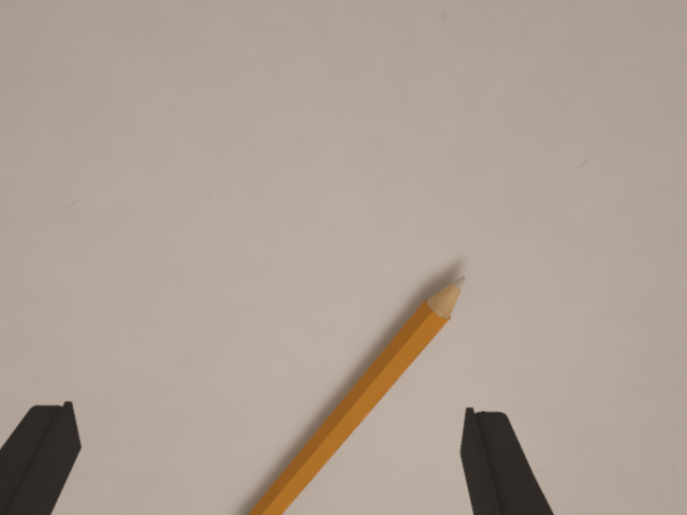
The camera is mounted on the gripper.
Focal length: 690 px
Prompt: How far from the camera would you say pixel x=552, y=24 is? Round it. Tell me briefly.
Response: Pixel x=552, y=24 has a depth from the camera of 18 centimetres.

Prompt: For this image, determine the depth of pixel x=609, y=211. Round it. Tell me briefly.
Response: Measured from the camera, pixel x=609, y=211 is 20 centimetres away.

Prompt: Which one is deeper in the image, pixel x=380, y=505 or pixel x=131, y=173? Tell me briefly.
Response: Comparing how far pixel x=131, y=173 and pixel x=380, y=505 are from the camera, the farther is pixel x=380, y=505.

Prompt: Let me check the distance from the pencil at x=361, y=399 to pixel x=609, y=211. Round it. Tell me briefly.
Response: A string stretched from the pencil at x=361, y=399 to pixel x=609, y=211 would measure 10 centimetres.

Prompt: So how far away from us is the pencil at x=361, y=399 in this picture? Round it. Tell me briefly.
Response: In this image, the depth of the pencil at x=361, y=399 is roughly 23 centimetres.

